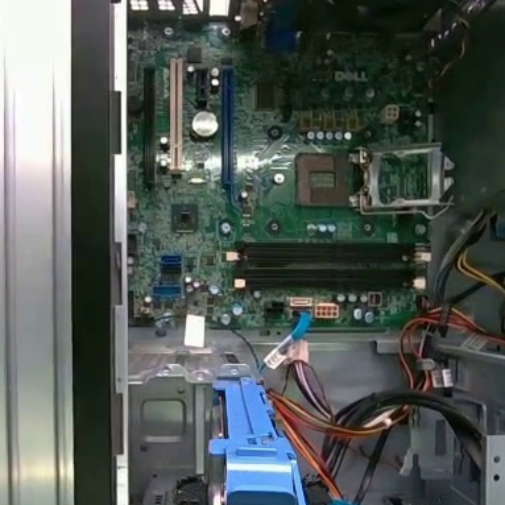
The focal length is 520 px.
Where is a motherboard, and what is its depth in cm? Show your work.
Location: (255, 228)
Endpoints: (277, 326), (281, 31)
Size in the image = √((281 - 277)² + (326 - 31)²) = 295 px
True size ≈ 22.8 cm
Distance = focal length · true size / size in the image = 520 · 22.8 / 295 = 40.2 cm
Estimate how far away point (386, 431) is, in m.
0.426
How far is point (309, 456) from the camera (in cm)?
36.9
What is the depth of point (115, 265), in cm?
26.1
